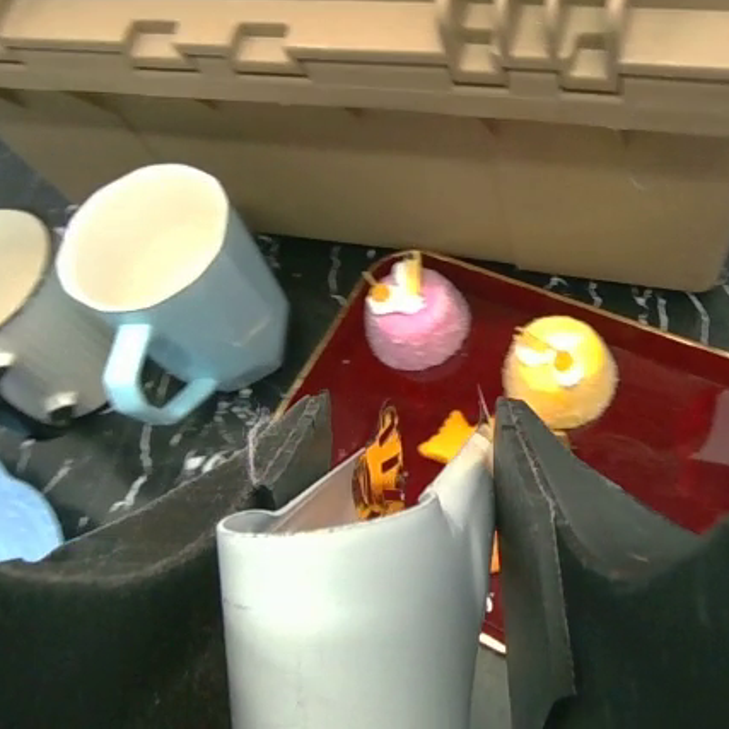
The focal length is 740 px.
Operator: For the light-blue mug seen at (163, 267), the stationary target, which direction must the dark-red tray seen at (695, 439) be moved horizontally in the image?
Robot: left
Operator: hand left of the round yellow toy cake seen at (560, 371)? (yes/no)
Robot: Yes.
Operator: Getting the pink cake seen at (419, 337) to the light-blue mug seen at (163, 267) means moving it which way on screen, right or left?
Robot: left
Operator: Vertical direction only, in the image: which way is the dark-red tray seen at (695, 439) from the light-blue mug seen at (163, 267), up or down?
Robot: down
Operator: Would the fingertips undershoot the level of the round yellow toy cake seen at (560, 371) were the gripper moved 0.28 m forward along its axis? (yes/no)
Robot: No.
